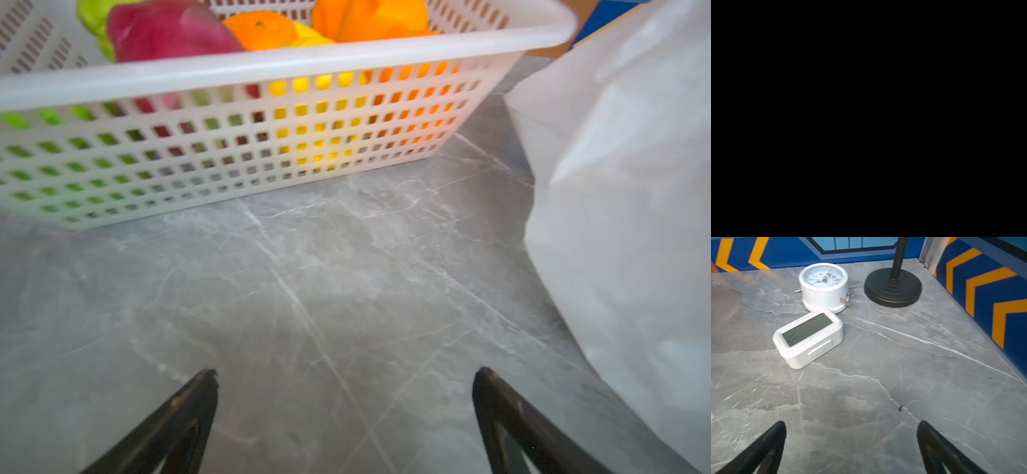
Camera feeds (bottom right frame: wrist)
Q1. What's the move from fingertips to the black microphone stand located at (892,288), per gripper axis?
A1. 8.2 centimetres right, then 7.5 centimetres up, then 21.2 centimetres forward

Q2. What's the move from fingertips to the round white clock located at (823,288), per gripper axis?
A2. 3.9 centimetres left, then 7.7 centimetres up, then 16.0 centimetres forward

Q3. What's the move from fingertips to the small digital clock located at (807,337), per gripper axis?
A3. 5.4 centimetres left, then 2.6 centimetres up, then 9.9 centimetres forward

